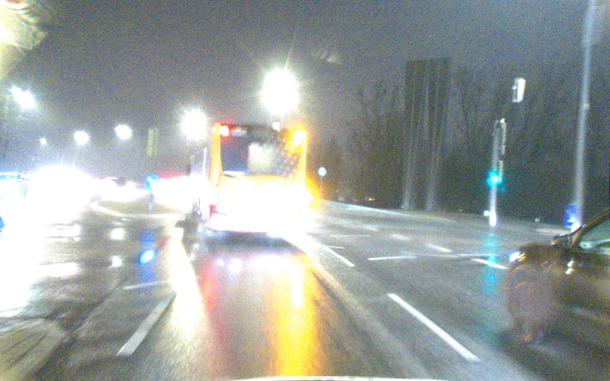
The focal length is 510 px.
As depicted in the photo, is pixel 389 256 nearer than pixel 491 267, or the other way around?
pixel 491 267

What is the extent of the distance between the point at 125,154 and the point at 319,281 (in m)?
15.1

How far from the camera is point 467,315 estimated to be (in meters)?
6.73

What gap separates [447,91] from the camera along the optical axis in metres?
41.8

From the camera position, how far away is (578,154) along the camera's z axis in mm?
13239

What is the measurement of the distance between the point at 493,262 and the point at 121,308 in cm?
832

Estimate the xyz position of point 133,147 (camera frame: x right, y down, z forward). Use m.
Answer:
(-7.33, -1.60, 21.30)

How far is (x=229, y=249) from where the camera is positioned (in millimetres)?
12557

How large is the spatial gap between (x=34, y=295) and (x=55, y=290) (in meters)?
0.35

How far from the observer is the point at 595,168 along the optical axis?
13.0 meters

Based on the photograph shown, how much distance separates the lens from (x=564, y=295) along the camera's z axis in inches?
196

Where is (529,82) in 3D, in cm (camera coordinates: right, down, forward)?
(908, -413, 2123)

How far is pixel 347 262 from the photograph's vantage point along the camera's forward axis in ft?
36.0

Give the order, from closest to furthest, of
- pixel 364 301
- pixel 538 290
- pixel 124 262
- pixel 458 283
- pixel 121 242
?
pixel 538 290 → pixel 364 301 → pixel 458 283 → pixel 124 262 → pixel 121 242

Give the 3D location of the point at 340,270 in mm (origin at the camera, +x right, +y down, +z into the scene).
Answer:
(584, 1532, 9937)

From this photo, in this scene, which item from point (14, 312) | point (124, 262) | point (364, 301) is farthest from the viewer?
point (124, 262)

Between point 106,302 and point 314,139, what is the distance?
7.73 meters

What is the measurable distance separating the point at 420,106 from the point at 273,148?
31934 mm

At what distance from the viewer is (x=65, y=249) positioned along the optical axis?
1101 cm

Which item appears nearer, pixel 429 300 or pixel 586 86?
pixel 429 300

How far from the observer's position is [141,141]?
2161 cm

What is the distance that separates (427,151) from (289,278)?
102 feet

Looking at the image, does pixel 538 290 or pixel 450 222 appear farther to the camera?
pixel 450 222
